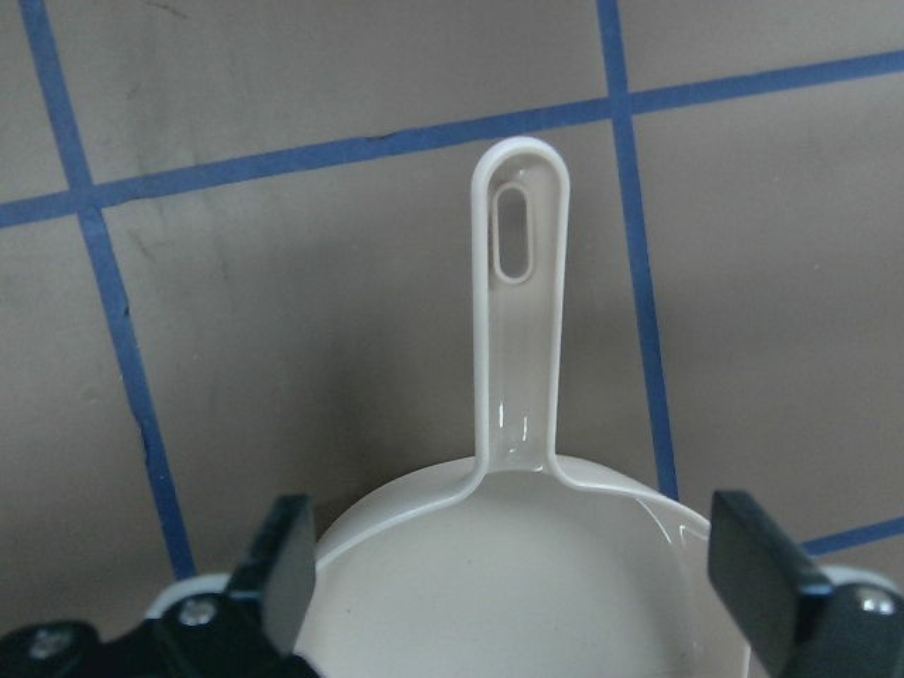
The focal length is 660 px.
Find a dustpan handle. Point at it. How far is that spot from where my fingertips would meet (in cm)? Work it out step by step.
Where the fingertips would meet: at (510, 497), depth ≈ 15.9 cm
Dustpan handle: at (519, 184), depth ≈ 30.3 cm
Forward = object depth - fingertip depth = 30.3 - 15.9 = 14.4 cm
Right of the fingertips ≈ 1.4 cm
Down from the fingertips ≈ -10.9 cm
Distance = √(forward² + right² + down²) = √(14.4² + 1.4² + (-10.9)²) = 18.1 cm
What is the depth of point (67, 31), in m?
0.272
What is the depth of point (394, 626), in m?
0.322
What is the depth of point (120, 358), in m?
0.292
